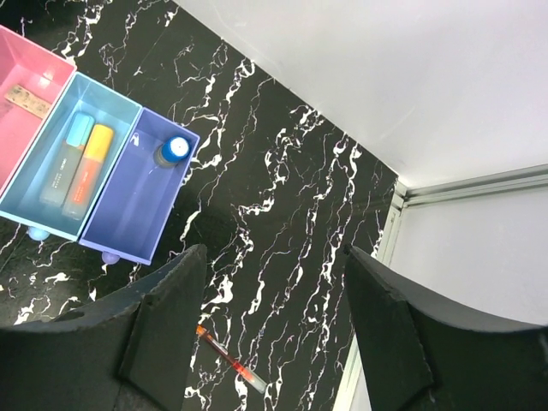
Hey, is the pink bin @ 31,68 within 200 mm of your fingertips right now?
no
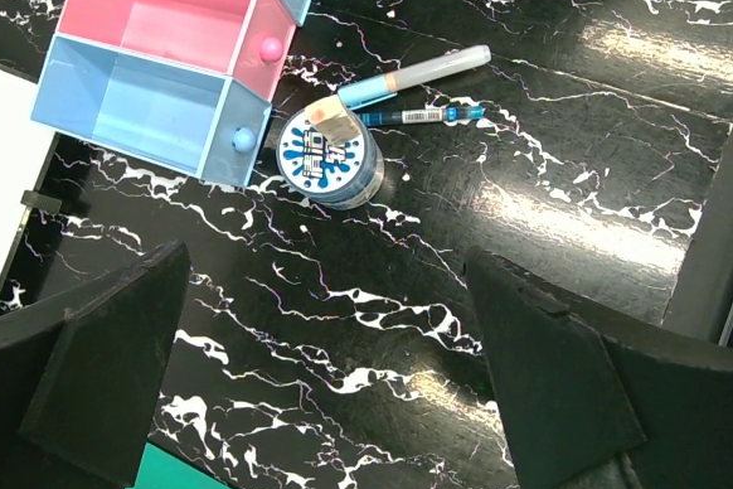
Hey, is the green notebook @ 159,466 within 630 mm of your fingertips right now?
yes
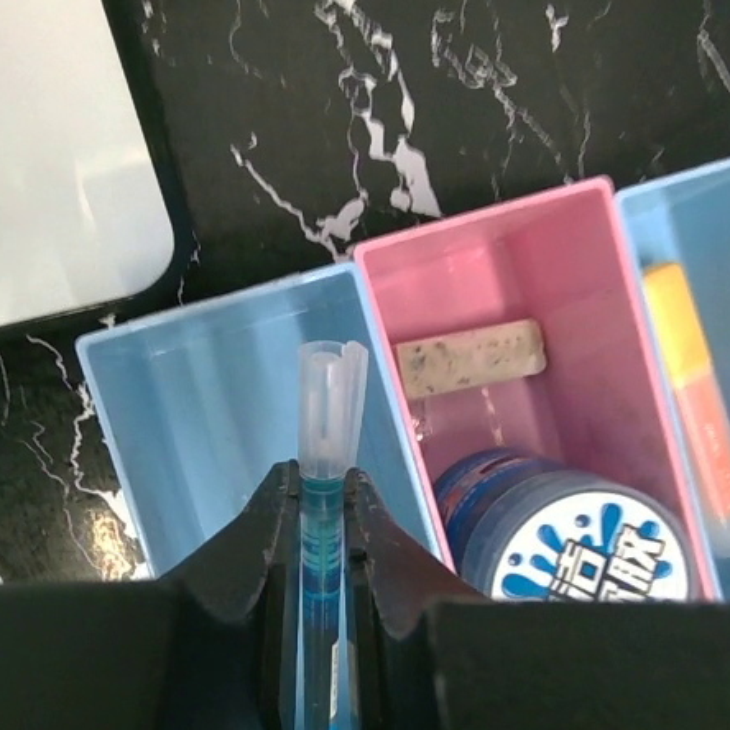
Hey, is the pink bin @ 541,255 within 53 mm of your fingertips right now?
no
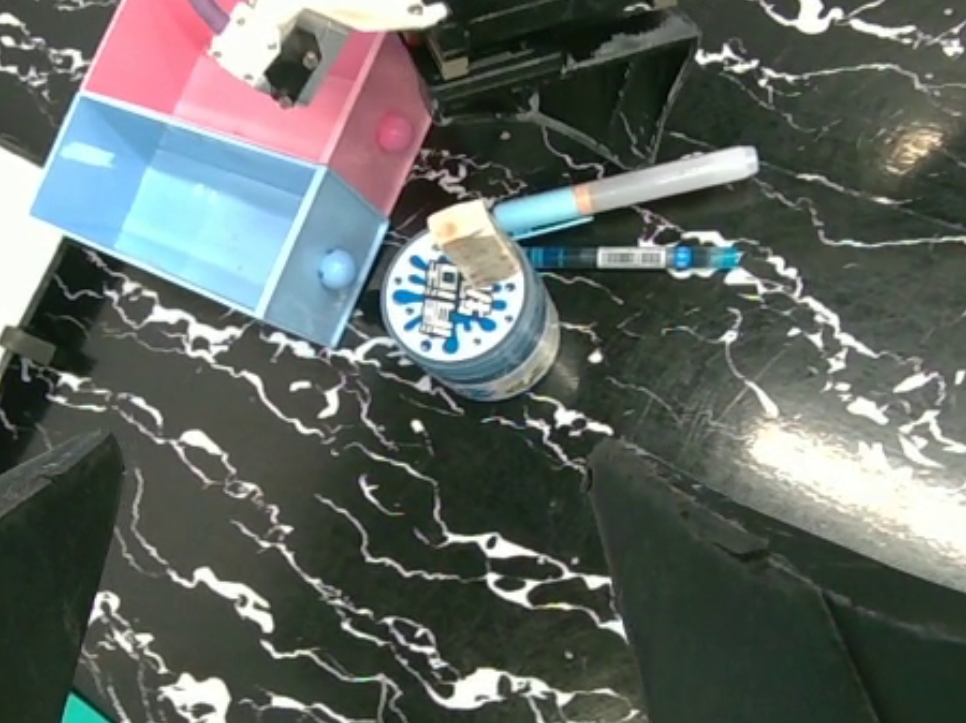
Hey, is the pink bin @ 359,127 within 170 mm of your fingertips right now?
no
